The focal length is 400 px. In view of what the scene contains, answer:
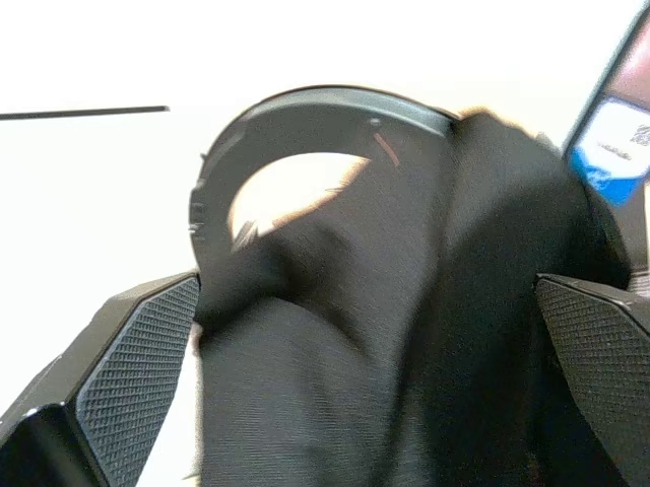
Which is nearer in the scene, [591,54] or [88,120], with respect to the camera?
[591,54]

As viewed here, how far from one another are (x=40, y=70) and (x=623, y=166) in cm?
157.5

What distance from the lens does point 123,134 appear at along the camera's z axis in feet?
4.541

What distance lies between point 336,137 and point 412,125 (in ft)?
0.231

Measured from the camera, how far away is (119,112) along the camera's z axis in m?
1.472

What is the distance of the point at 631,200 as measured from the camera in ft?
1.121

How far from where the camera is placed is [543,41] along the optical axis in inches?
13.89

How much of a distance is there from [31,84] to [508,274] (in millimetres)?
1644

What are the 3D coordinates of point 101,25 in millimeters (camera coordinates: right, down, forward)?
(-721, -715, 1269)

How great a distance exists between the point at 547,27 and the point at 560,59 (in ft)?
0.096

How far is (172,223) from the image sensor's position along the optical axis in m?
1.064

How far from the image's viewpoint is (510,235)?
9.4 cm

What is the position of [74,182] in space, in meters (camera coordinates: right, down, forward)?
(-0.710, -0.188, 1.122)

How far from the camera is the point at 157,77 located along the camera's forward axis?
1450mm

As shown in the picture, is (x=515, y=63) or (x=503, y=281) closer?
(x=503, y=281)

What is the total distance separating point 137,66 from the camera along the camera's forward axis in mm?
1395
